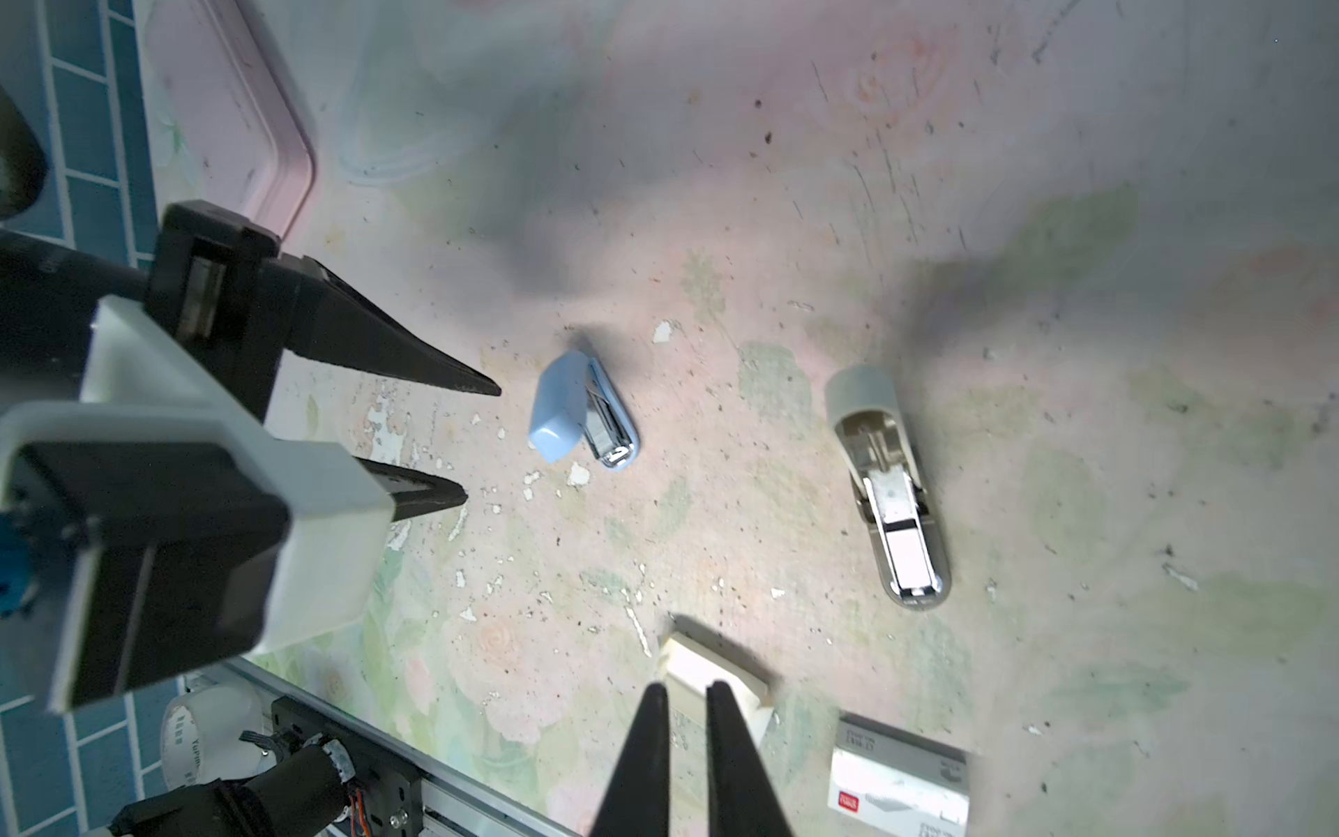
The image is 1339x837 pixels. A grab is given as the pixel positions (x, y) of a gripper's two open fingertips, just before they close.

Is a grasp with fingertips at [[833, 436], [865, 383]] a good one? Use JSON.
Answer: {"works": false, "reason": "too_narrow"}

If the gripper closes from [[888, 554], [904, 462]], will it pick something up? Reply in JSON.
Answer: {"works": false, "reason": "too_narrow"}

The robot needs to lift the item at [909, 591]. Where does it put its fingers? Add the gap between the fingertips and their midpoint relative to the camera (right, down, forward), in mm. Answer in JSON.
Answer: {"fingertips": [[792, 393], [950, 460]], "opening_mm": 59, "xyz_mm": [68, -4, 174]}

